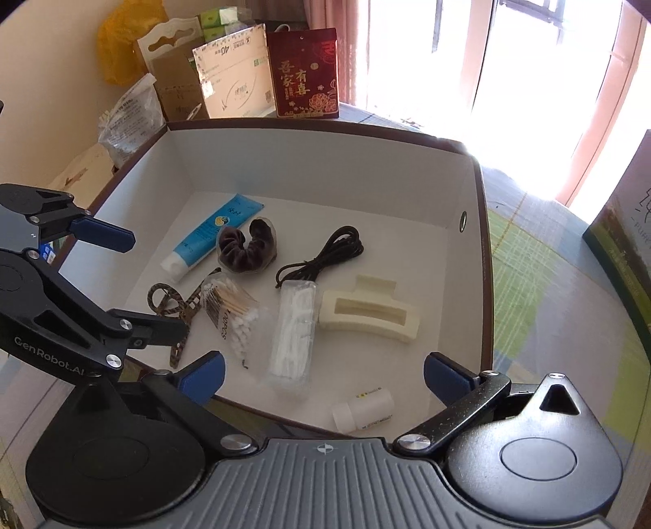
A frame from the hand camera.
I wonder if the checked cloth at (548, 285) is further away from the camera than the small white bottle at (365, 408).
Yes.
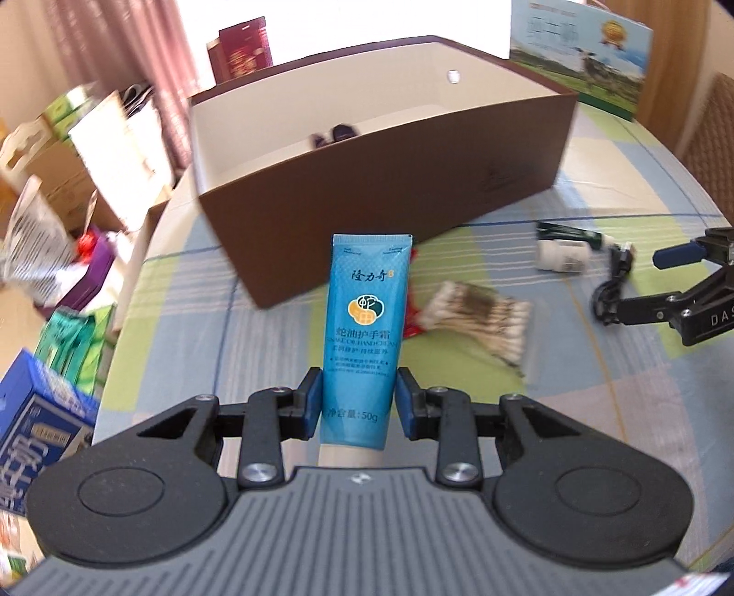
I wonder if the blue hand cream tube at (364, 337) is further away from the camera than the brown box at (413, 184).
No.
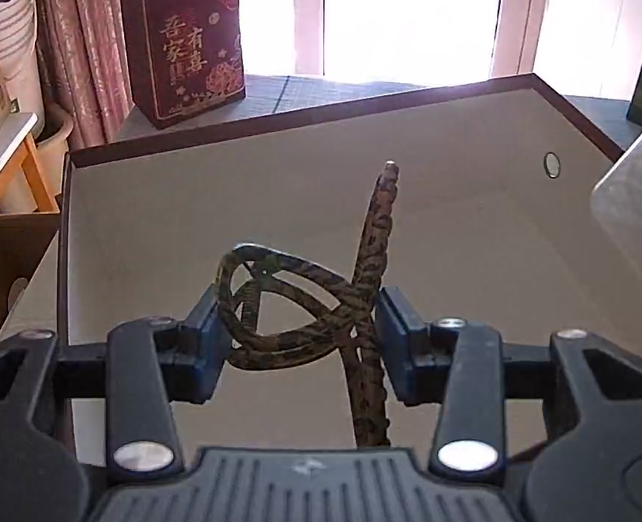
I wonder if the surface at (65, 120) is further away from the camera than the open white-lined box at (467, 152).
Yes.
